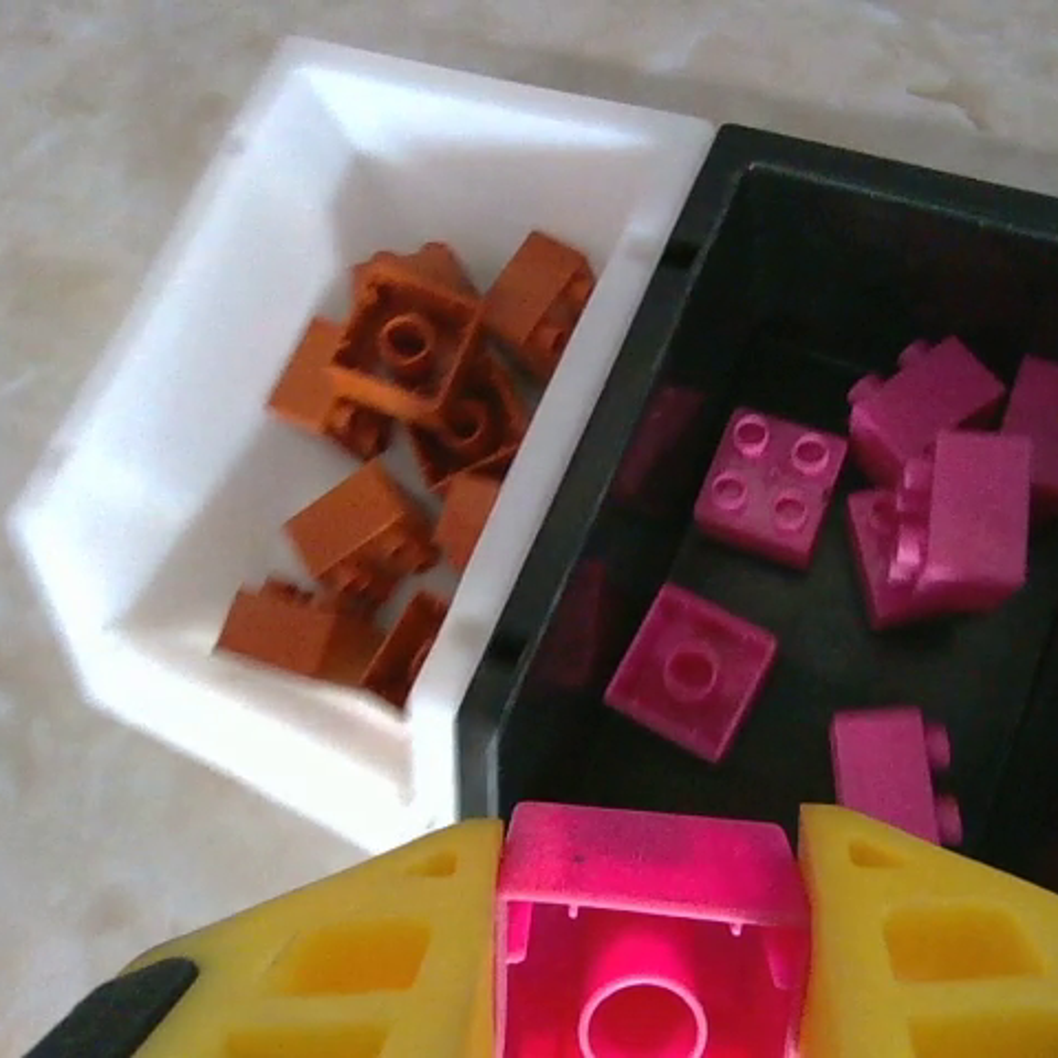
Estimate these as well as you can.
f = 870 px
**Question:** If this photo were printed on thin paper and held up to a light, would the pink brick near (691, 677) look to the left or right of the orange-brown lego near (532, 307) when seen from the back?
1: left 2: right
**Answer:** 1

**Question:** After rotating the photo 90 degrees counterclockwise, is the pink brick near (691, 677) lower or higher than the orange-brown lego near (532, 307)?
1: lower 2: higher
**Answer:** 2

